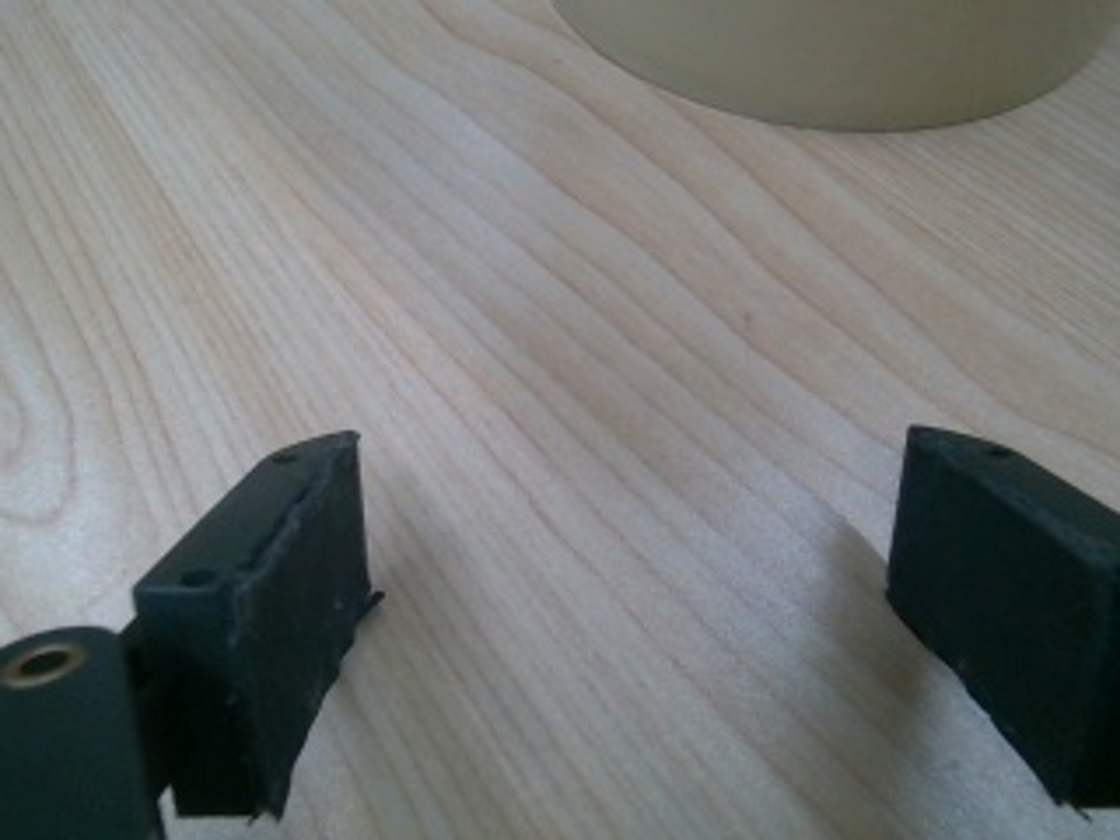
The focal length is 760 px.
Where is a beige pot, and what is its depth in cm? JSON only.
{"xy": [834, 54], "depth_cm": 13.8}
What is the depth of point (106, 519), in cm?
11.0
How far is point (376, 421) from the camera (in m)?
0.117
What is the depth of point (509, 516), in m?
0.109
